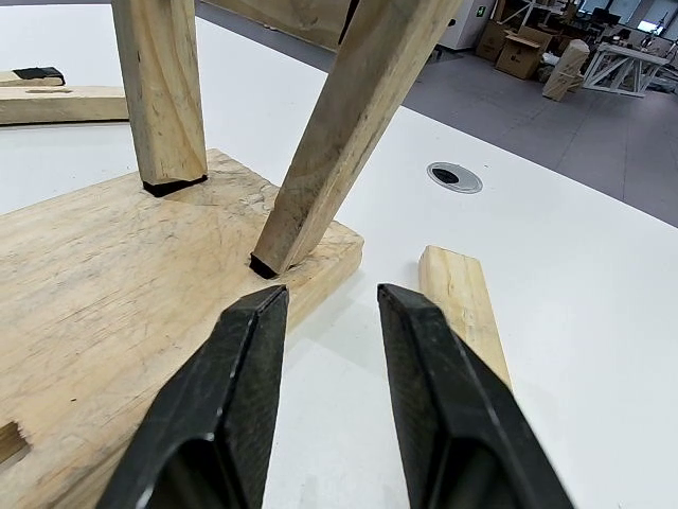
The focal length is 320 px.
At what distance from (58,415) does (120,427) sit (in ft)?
0.066

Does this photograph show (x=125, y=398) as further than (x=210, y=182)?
No

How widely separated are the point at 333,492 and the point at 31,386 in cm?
11.2

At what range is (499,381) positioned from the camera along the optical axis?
0.060m

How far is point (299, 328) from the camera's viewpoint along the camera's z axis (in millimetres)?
172

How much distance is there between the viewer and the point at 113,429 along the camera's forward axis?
0.102 meters

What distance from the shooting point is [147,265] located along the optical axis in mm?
149

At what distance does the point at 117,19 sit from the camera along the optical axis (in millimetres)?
147

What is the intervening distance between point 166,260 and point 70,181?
0.446ft

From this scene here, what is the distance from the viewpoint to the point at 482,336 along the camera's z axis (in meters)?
0.160

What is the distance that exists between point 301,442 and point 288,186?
0.347 ft

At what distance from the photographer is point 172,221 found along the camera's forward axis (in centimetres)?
17.3

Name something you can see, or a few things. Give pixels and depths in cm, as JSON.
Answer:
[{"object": "upright legs", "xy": [339, 127], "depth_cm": 11.2}]

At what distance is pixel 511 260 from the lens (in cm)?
24.9

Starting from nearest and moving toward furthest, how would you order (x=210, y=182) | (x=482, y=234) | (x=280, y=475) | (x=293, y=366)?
(x=280, y=475)
(x=293, y=366)
(x=210, y=182)
(x=482, y=234)

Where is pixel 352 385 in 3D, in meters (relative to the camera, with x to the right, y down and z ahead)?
(0.008, 0.053, 0.155)

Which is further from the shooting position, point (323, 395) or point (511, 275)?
point (511, 275)

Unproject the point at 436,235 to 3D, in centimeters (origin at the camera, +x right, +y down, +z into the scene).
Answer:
(8.0, -3.1, 25.5)
